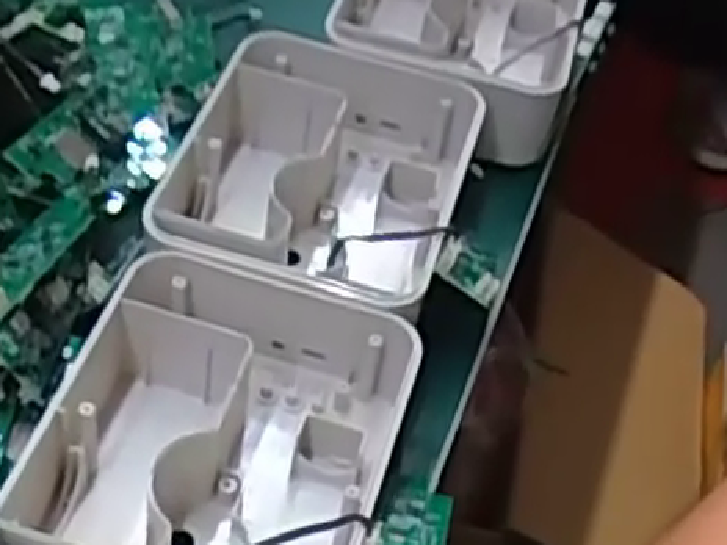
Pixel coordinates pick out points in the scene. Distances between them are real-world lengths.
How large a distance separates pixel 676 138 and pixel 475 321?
91.7 cm

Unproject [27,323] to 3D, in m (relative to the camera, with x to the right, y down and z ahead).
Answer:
(-0.107, 0.016, 0.389)

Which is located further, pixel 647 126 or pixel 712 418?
pixel 647 126

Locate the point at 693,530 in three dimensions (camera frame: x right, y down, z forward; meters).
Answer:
(0.088, 0.069, 0.329)

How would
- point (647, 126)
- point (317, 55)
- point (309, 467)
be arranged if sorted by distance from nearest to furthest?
point (309, 467) → point (317, 55) → point (647, 126)

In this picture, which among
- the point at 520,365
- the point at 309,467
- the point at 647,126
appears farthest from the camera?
the point at 647,126

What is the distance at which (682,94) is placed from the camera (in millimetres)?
1192

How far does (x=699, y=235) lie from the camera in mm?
1376

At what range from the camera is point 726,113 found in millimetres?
1299

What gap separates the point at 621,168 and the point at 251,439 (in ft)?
2.920

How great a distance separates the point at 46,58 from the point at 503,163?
18.5 centimetres

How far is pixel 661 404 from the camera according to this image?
1114mm

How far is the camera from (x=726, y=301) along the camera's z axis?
149.8cm

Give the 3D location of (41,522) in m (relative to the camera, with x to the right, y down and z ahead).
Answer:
(-0.098, 0.076, 0.369)

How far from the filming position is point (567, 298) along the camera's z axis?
1078 millimetres

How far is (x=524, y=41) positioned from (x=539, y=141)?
0.076 m

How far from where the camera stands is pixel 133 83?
50.2cm

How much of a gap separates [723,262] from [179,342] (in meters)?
1.138

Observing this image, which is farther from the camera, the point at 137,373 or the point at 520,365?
the point at 520,365

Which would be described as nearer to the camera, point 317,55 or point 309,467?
point 309,467

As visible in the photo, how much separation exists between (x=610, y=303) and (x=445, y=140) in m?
0.638

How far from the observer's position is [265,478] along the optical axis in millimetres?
392

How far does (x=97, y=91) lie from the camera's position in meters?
0.471
